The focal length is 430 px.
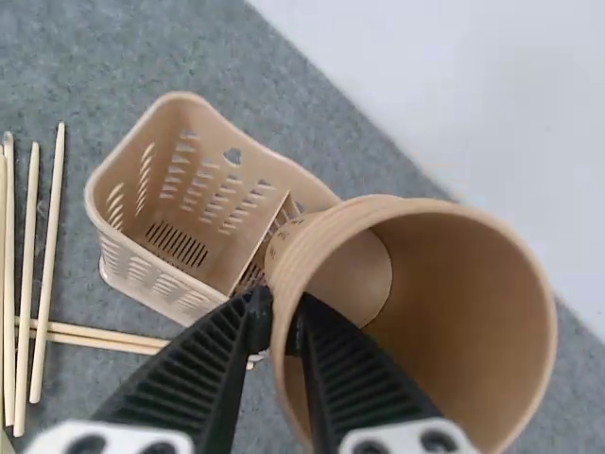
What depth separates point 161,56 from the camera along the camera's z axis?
1.205 feet

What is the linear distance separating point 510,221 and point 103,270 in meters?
0.394

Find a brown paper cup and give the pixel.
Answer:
(425, 313)

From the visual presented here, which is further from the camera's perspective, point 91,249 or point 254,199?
point 91,249

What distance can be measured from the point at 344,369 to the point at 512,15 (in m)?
0.316

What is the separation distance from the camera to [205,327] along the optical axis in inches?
4.25

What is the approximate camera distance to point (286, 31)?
0.432 m

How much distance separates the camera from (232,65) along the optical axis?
396 mm

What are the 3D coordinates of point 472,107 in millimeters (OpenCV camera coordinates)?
(144, -108, 383)

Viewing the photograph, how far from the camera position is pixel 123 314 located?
300 millimetres

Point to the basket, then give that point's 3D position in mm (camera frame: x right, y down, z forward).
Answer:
(179, 214), at (-93, -9, 298)

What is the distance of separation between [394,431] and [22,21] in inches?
15.58

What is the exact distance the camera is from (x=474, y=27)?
1.090 ft

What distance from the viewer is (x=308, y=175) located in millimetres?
210

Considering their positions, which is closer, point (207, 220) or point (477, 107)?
point (207, 220)

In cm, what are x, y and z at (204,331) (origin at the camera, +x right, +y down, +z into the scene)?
(-2.7, 2.6, 10.7)

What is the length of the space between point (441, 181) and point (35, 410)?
0.409 m

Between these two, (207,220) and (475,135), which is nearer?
(207,220)

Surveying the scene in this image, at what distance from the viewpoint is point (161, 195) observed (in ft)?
0.906
